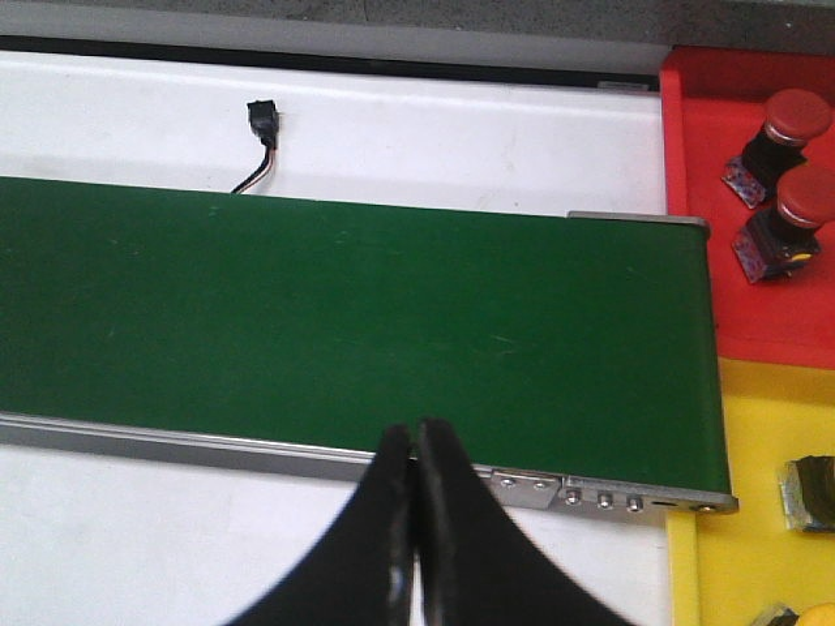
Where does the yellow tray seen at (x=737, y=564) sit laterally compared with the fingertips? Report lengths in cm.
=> right by 16.6 cm
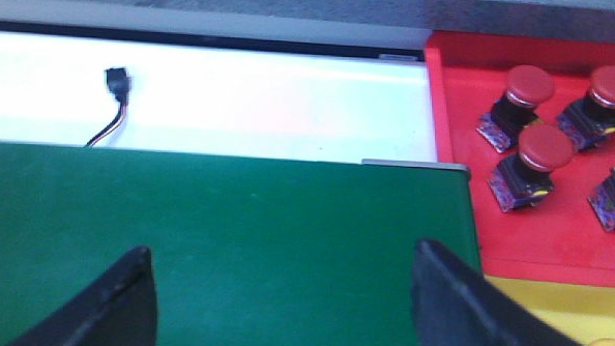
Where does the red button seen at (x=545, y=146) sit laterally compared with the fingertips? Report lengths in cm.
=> right by 18.6 cm
